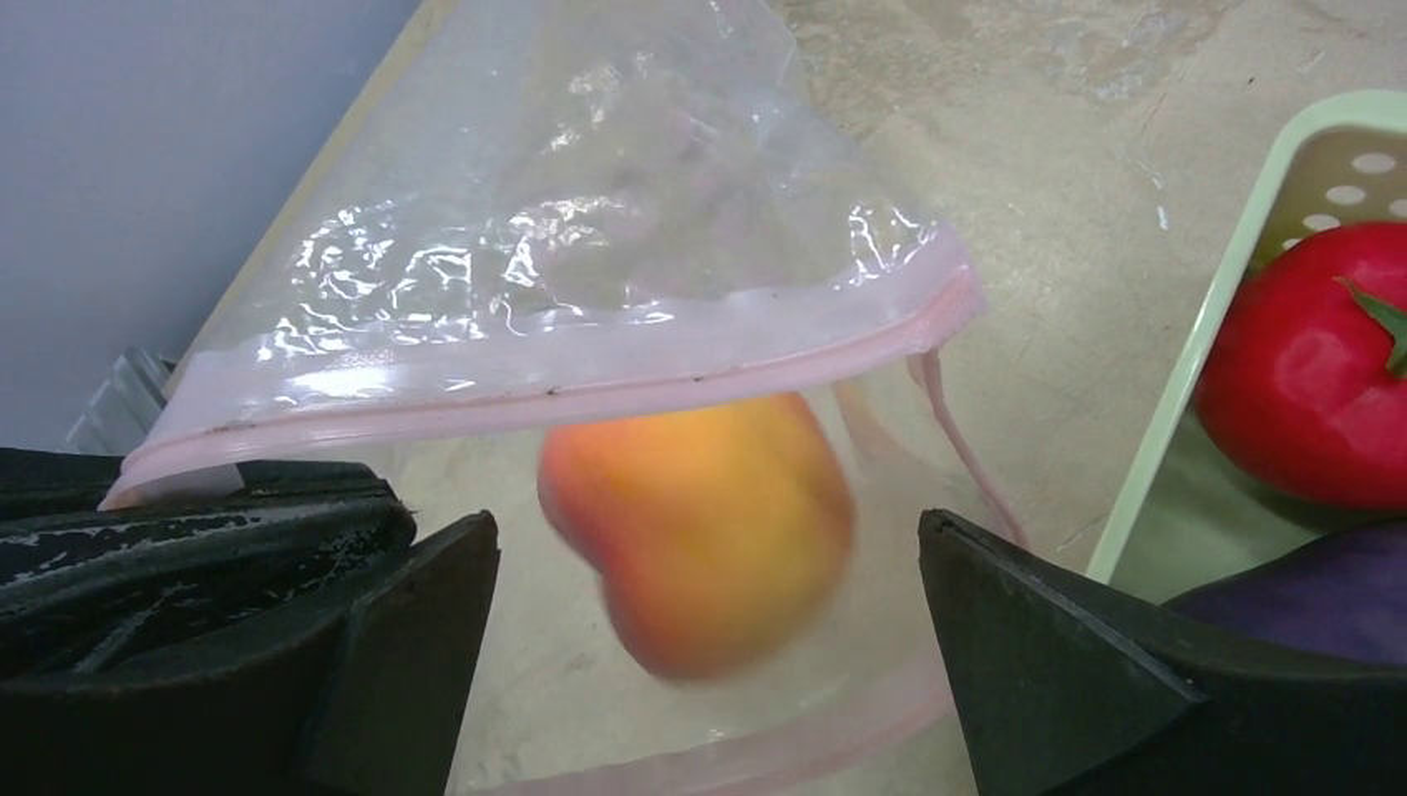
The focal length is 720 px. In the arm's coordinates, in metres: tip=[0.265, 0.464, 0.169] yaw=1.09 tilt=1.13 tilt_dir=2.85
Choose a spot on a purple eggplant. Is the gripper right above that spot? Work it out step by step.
Purple eggplant: pixel (1316, 601)
Where the gripper would land: (854, 574)
Gap right in the picture ≈ 0.129 m
Gap up in the picture ≈ -0.013 m
Picture right, in the arm's axes = (cos(yaw), sin(yaw)) = (cos(1.09), sin(1.09)) = (0.462, 0.887)
Picture up, in the arm's axes = (-sin(yaw), cos(yaw)) = (-0.887, 0.462)
Move = gap right * picture right + gap up * picture up = 0.129 * (0.462, 0.887) + (-0.013) * (-0.887, 0.462) = (0.071, 0.108) m
New position = tip + move = (0.265, 0.464) + (0.071, 0.108) = (0.336, 0.572) m
Length of the move = sqrt(0.071^2 + 0.108^2) = 0.129 m
Lined up (within 0.02 m)? 0.129 >= 0.02, so no
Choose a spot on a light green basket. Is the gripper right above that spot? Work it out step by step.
Light green basket: pixel (1198, 526)
Where the gripper would land: (854, 574)
Gap right in the picture ≈ 0.117 m
Gap up in the picture ≈ 0.013 m
Picture right, in the arm's axes = (cos(yaw), sin(yaw)) = (cos(1.09), sin(1.09)) = (0.462, 0.887)
Picture up, in the arm's axes = (-sin(yaw), cos(yaw)) = (-0.887, 0.462)
Move = gap right * picture right + gap up * picture up = 0.117 * (0.462, 0.887) + 0.013 * (-0.887, 0.462) = (0.043, 0.110) m
New position = tip + move = (0.265, 0.464) + (0.043, 0.110) = (0.308, 0.574) m
Length of the move = sqrt(0.043^2 + 0.110^2) = 0.118 m
Lined up (within 0.02 m)? 0.118 >= 0.02, so no
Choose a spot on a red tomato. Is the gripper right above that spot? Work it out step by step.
Red tomato: pixel (1301, 388)
Where the gripper would land: (854, 574)
Gap right in the picture ≈ 0.132 m
Gap up in the picture ≈ 0.039 m
Picture right, in the arm's axes = (cos(yaw), sin(yaw)) = (cos(1.09), sin(1.09)) = (0.462, 0.887)
Picture up, in the arm's axes = (-sin(yaw), cos(yaw)) = (-0.887, 0.462)
Move = gap right * picture right + gap up * picture up = 0.132 * (0.462, 0.887) + 0.039 * (-0.887, 0.462) = (0.026, 0.135) m
New position = tip + move = (0.265, 0.464) + (0.026, 0.135) = (0.291, 0.599) m
Length of the move = sqrt(0.026^2 + 0.135^2) = 0.137 m
Lined up (within 0.02 m)? 0.137 >= 0.02, so no
